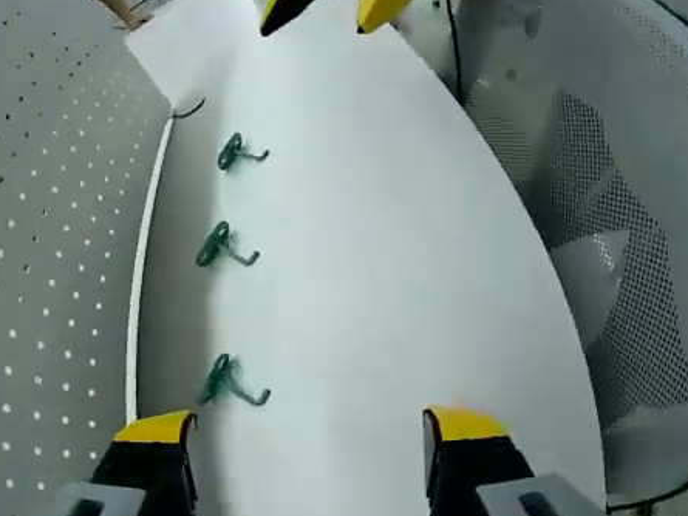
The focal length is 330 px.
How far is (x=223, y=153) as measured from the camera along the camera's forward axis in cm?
31.1

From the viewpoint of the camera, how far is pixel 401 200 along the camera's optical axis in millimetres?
254

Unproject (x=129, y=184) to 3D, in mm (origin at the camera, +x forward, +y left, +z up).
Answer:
(295, 232, 82)

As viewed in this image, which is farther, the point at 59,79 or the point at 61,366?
the point at 59,79

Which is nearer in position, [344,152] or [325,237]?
[325,237]

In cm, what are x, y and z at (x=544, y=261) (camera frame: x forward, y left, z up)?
(20.5, -14.7, -0.2)

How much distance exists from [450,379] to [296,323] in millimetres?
114

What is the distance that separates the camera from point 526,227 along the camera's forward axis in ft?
0.72

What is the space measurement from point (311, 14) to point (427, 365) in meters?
0.59

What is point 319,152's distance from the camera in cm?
29.9

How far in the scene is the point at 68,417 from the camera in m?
0.15

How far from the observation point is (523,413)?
167mm

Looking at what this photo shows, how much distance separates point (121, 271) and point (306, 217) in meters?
0.19

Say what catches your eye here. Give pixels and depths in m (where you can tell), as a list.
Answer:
- small dark hook (190, 113): 0.404 m
- white table (396, 255): 0.235 m
- mesh-backed chair (613, 240)

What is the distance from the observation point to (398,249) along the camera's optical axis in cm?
23.6

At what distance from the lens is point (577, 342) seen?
0.17 metres

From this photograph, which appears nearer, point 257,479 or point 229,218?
point 257,479

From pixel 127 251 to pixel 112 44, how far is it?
286 mm
